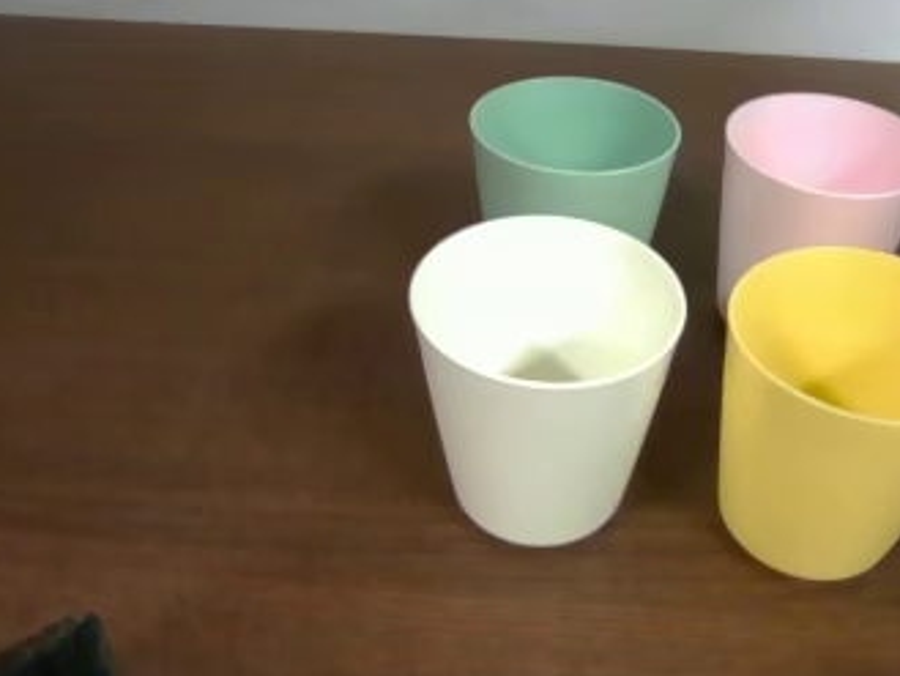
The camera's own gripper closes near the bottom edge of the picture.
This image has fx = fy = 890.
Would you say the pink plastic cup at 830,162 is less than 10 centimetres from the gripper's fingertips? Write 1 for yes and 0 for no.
0

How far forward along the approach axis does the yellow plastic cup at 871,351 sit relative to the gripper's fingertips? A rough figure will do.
19 centimetres

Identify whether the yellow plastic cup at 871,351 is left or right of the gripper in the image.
right

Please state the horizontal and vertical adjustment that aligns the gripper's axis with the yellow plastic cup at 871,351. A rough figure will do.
right by 10 centimetres, down by 6 centimetres

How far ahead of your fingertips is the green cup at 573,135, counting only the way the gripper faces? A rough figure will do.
30 centimetres

